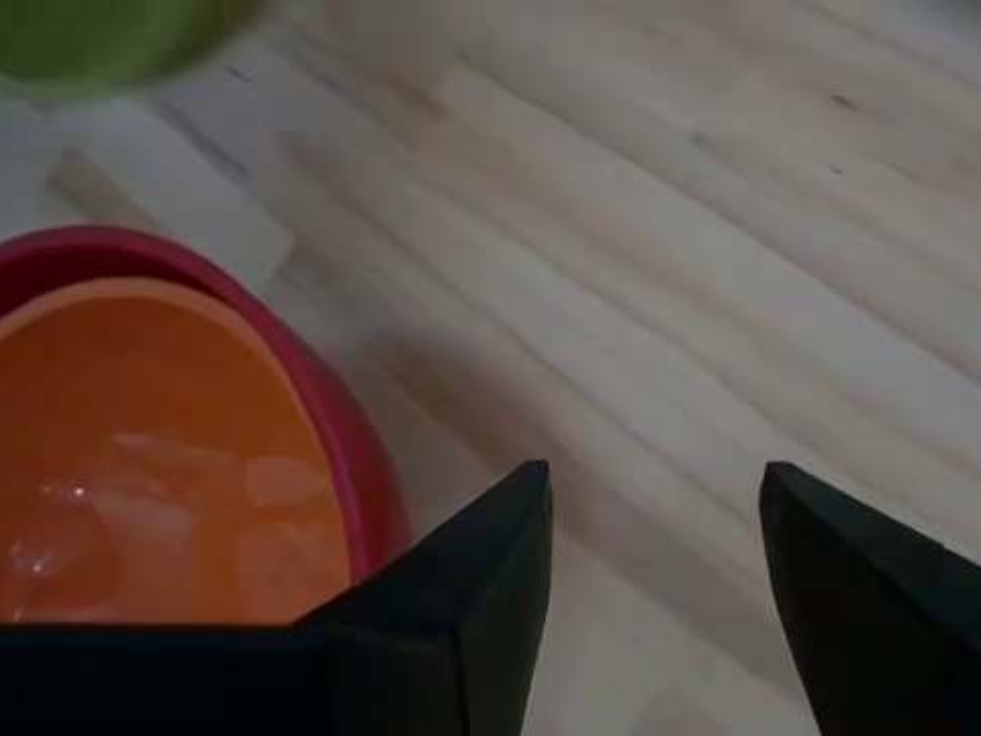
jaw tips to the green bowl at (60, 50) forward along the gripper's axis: 24.2 cm
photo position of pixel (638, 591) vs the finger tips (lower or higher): lower
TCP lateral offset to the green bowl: left: 25.7 cm
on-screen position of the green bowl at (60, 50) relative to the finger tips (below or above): above
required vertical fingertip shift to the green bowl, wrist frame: up: 8.8 cm
